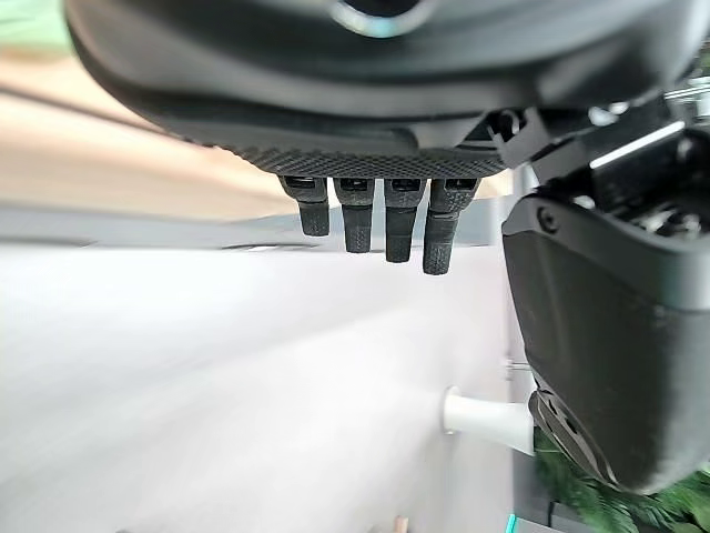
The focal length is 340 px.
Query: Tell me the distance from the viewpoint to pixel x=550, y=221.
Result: around 6.6 centimetres
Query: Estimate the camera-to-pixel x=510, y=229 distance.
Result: around 7.8 centimetres
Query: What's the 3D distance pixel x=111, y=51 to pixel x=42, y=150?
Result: around 15.7 centimetres
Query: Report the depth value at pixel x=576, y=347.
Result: around 7.0 centimetres
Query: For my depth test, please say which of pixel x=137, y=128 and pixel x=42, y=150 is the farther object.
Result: pixel x=137, y=128
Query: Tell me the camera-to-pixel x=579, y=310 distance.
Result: around 6.6 centimetres
